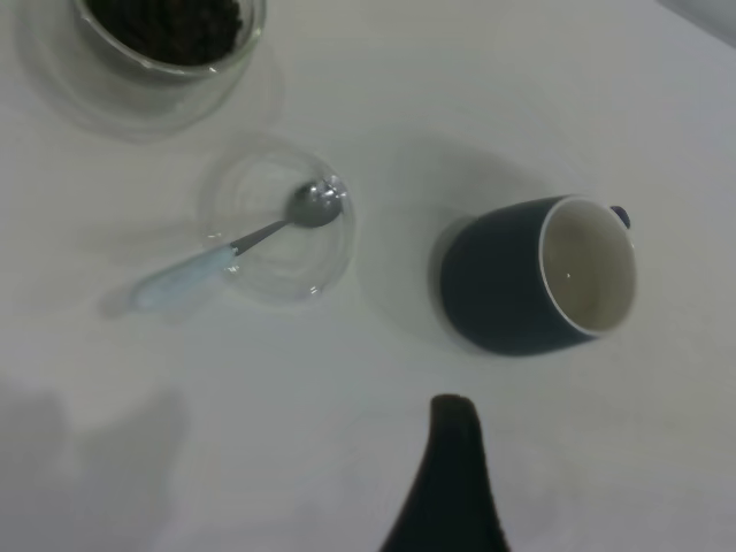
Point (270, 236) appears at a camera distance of 39 centimetres.
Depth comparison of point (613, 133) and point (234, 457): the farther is point (613, 133).
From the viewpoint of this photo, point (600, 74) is 57 centimetres away.
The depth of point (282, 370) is 38 centimetres.
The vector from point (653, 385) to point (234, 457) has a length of 33 centimetres.
